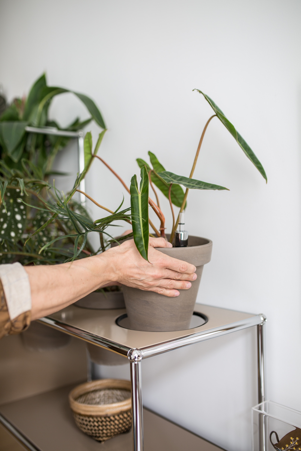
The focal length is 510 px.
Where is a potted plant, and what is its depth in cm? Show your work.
Pixel: (197, 247)
Opposite edges: (150, 329), (200, 91)
Span in pixels = √((200 - 150)² + (329 - 91)²) = 243 px
True span ≈ 44.4 cm
Depth = focal length · true span / span in pixels = 510 · 44.4 / 243 = 93.2 cm
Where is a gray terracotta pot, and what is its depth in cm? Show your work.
Pixel: (165, 306)
Opposite edges: (140, 329), (210, 240)
Span in pixels = √((210 - 140)² + (329 - 240)²) = 113 px
True span ≈ 20.7 cm
Depth = focal length · true span / span in pixels = 510 · 20.7 / 113 = 93.4 cm
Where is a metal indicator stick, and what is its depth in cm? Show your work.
Pixel: (181, 234)
Opposite edges: (181, 247), (182, 213)
Span in pixels = √((182 - 181)² + (247 - 213)²) = 34 px
True span ≈ 6.5 cm
Depth = focal length · true span / span in pixels = 510 · 6.5 / 34 = 97.5 cm
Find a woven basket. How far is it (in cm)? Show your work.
Pixel: (102, 407)
Opposite edges: (69, 403), (131, 411)
Span in pixels = √((131 - 69)² + (411 - 403)²) = 63 px
True span ≈ 13.7 cm
Depth = focal length · true span / span in pixels = 510 · 13.7 / 63 = 110.9 cm
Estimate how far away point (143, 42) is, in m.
1.286
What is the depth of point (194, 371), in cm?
118.3
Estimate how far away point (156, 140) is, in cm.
126.2
